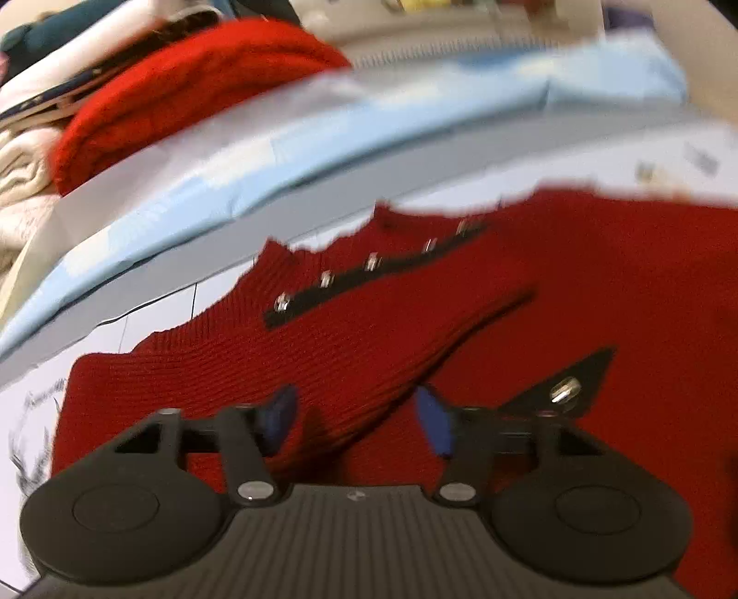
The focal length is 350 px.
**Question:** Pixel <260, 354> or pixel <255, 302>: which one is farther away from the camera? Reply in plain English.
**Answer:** From the camera's viewpoint, the farther of pixel <260, 354> and pixel <255, 302> is pixel <255, 302>.

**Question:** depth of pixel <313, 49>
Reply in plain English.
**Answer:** The estimated depth of pixel <313, 49> from the camera is 445 millimeters.

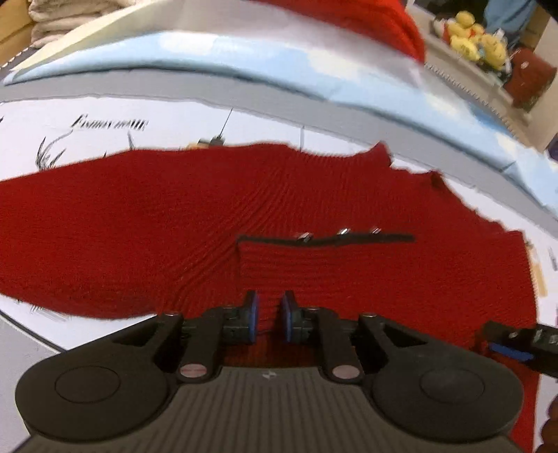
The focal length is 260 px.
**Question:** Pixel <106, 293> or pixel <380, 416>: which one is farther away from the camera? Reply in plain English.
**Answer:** From the camera's viewpoint, the farther of pixel <106, 293> and pixel <380, 416> is pixel <106, 293>.

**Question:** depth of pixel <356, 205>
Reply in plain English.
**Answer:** The estimated depth of pixel <356, 205> from the camera is 244 millimeters.

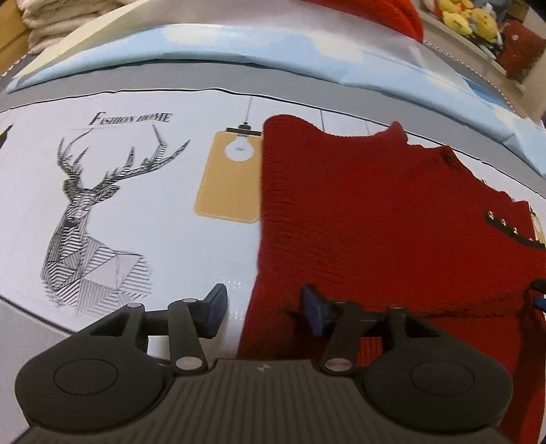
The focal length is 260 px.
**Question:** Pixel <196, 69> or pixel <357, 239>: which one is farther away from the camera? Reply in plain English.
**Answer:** From the camera's viewpoint, the farther of pixel <196, 69> and pixel <357, 239> is pixel <196, 69>.

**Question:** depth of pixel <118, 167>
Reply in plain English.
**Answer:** The estimated depth of pixel <118, 167> from the camera is 238 millimeters.

